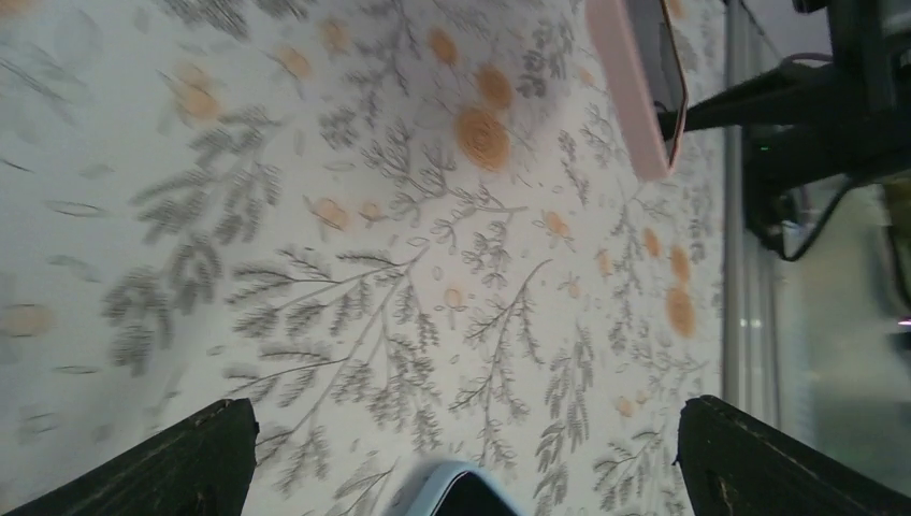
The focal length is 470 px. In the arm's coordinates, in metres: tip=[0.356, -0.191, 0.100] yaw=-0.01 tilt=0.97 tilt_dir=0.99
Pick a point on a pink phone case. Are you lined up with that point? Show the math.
Pink phone case: at (608, 22)
Going straight down, the gripper lands at: (306, 423)
Gap right in the picture ≈ 0.052 m
Gap up in the picture ≈ 0.127 m
Picture right, in the arm's axes = (cos(yaw), sin(yaw)) = (cos(-0.01), sin(-0.01)) = (1.000, -0.010)
Picture up, in the arm's axes = (-sin(yaw), cos(yaw)) = (0.010, 1.000)
Move = gap right × picture right + gap up × picture up = 0.052 × (1.000, -0.010) + 0.127 × (0.010, 1.000) = (0.053, 0.126) m
Target = tip + move = (0.356, -0.191) + (0.053, 0.126) = (0.409, -0.065) m
Length of the move = √(0.053² + 0.126²) = 0.137 m
Lined up (within 0.02 m)? 0.137 ≥ 0.02, so no
